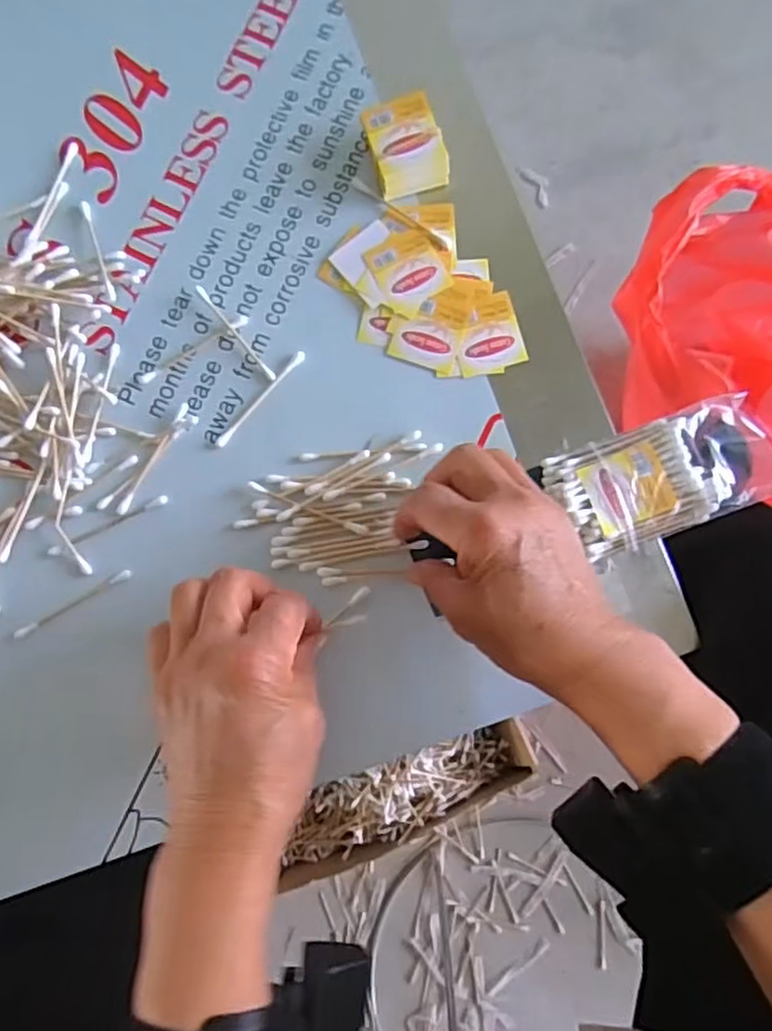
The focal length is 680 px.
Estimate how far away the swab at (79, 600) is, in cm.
39.0
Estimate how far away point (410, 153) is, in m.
0.395
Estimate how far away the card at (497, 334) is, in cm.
39.8
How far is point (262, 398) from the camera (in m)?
0.397
